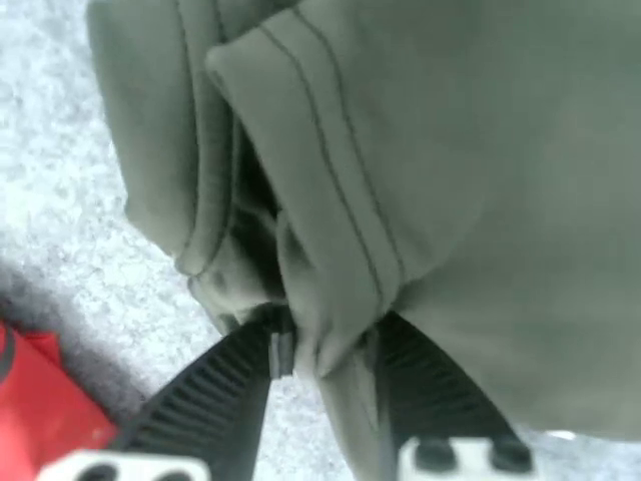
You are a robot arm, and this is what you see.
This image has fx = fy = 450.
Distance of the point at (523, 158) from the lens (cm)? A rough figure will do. 13 centimeters
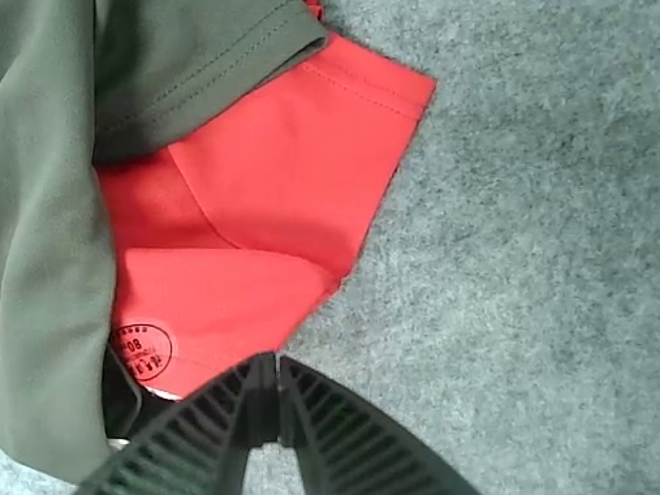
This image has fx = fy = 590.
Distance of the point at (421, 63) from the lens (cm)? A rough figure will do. 24 centimeters
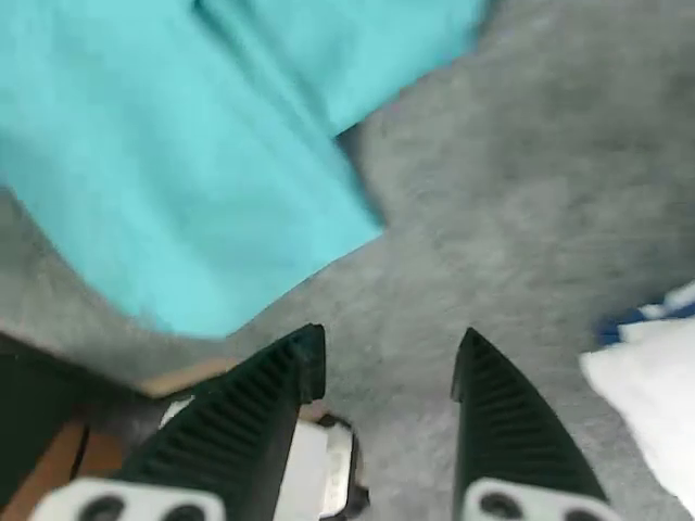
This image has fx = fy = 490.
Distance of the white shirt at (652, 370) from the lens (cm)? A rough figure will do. 18 centimeters
